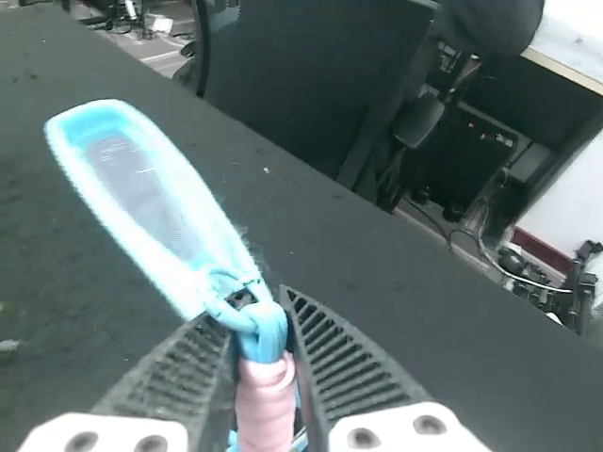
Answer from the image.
Prompt: Find the depth of the dark chair at (311, 75). Answer in centimeters.
Response: About 67.9 cm

Prompt: Please report the distance between the lens and point (488, 401). Answer in centimeters.
Response: About 35.4 cm

Prompt: Of point (323, 96) and point (180, 118), which lies nearer to the camera?
Response: Point (180, 118)

Prompt: Give the depth of point (576, 418) relative to the camera. Answer in centimeters.
Response: About 36.4 cm

Prompt: From the camera's viewpoint, is point (246, 105) closer in than point (123, 369)? Yes or no?
Response: No

Prompt: Work out how far point (479, 376) is from the camera's viewpoint. Answer in centimeters.
Response: About 36.7 cm

